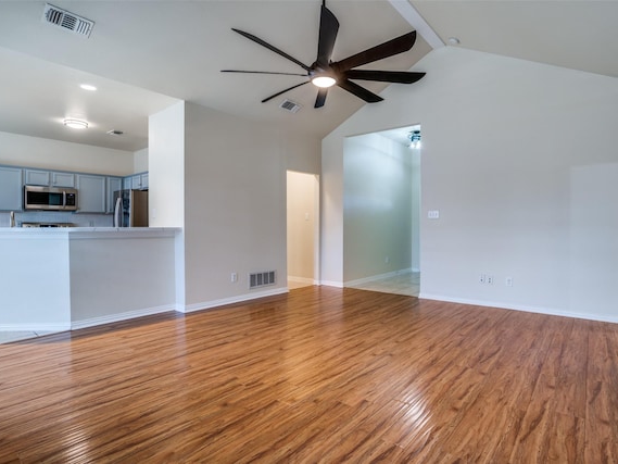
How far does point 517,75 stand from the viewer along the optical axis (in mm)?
4517

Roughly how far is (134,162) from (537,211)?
7.48 metres

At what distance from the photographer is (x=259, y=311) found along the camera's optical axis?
4691 millimetres

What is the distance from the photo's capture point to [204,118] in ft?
15.8

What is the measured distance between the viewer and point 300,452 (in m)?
1.75

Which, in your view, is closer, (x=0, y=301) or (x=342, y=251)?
(x=0, y=301)

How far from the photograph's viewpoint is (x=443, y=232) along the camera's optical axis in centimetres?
518

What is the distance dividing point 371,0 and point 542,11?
1.64 meters

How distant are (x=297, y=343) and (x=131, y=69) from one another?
3.38 metres

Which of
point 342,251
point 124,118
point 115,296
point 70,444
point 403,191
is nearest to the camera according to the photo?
point 70,444

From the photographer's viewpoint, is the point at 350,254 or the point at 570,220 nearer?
the point at 570,220

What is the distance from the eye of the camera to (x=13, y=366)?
2.93m

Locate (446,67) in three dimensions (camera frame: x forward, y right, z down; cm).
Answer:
(504, 203, -241)

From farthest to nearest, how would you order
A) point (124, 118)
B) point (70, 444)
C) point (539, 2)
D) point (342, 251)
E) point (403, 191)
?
point (403, 191) > point (342, 251) > point (124, 118) > point (539, 2) > point (70, 444)

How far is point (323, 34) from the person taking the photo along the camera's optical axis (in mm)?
2857

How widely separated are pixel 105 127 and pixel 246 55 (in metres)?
3.10

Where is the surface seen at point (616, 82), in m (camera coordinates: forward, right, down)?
(3.90, 3.57, -1.74)

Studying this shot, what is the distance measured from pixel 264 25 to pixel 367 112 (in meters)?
2.74

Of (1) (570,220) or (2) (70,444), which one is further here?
(1) (570,220)

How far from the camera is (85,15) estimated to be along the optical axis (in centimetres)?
308

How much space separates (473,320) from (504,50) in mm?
3410

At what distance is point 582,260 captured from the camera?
414cm

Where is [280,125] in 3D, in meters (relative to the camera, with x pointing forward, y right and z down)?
(5.77, -0.46, -1.75)
